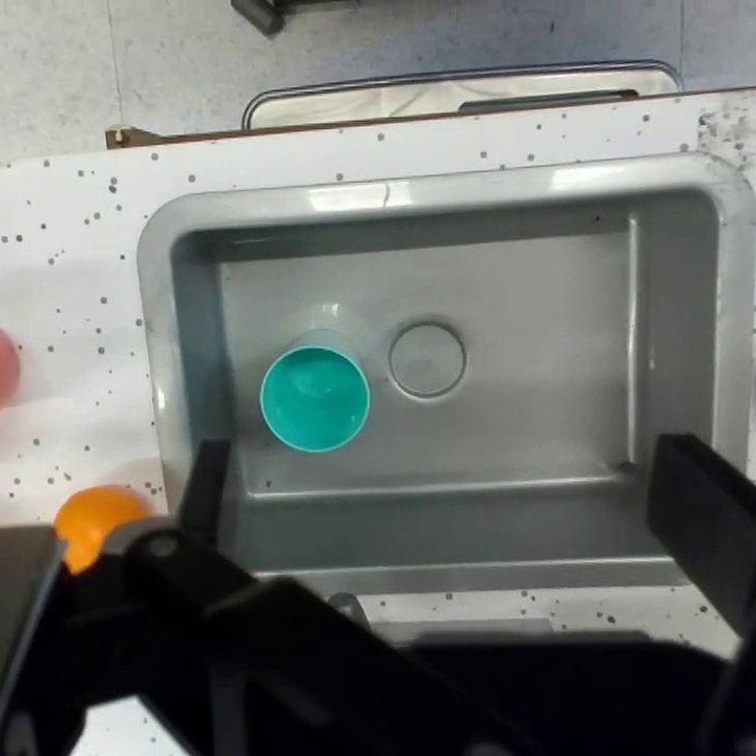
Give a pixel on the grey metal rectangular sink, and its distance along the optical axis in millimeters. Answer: (547, 336), 389 mm
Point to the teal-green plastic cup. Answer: (315, 402)
